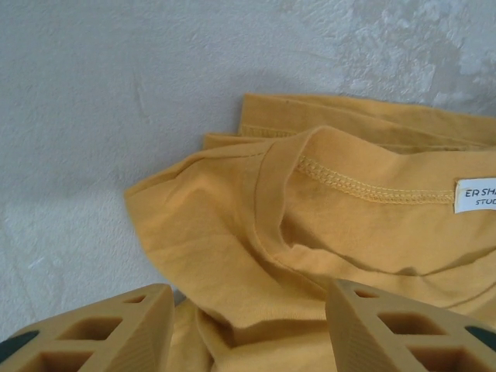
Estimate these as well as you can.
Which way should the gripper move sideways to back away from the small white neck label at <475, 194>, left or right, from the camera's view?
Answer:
Left
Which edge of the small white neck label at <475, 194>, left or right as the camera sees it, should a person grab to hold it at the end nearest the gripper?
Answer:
Left
